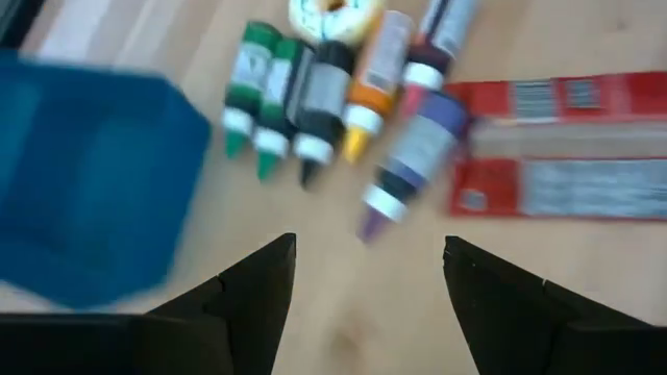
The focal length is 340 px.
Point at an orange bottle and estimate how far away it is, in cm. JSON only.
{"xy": [376, 82], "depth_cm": 25.4}
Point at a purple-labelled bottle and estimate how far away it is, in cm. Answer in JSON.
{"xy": [427, 142], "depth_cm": 23.5}
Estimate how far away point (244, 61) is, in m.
0.29
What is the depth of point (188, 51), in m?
0.34
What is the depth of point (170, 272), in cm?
30.4
